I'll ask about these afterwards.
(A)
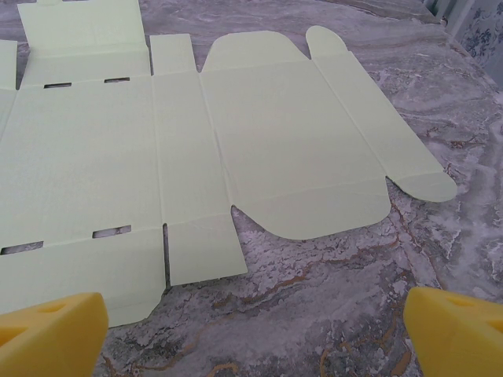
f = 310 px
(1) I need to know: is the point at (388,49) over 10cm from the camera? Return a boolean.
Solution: true
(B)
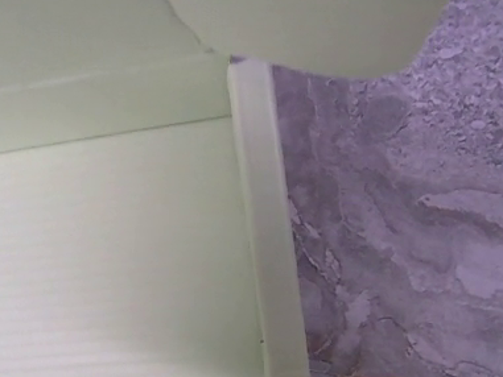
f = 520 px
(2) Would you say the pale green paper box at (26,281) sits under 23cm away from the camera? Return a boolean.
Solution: true
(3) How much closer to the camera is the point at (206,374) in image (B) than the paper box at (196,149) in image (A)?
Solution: 7.1cm
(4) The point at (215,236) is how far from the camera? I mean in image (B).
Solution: 14.3cm
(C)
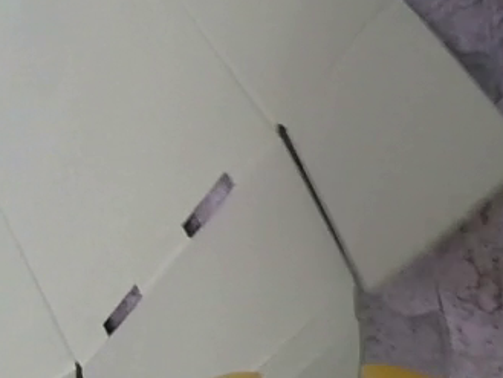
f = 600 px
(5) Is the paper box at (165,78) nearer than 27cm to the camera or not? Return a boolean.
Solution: true
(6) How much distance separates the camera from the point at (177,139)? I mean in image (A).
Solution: 21.5cm
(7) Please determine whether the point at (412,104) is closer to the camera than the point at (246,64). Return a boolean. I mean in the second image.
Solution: false
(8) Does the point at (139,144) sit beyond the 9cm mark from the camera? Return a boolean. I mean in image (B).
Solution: true
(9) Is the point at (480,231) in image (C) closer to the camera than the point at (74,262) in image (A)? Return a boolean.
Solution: true
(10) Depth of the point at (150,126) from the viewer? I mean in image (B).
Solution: 14.6cm
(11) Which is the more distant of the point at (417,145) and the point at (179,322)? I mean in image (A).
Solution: the point at (417,145)
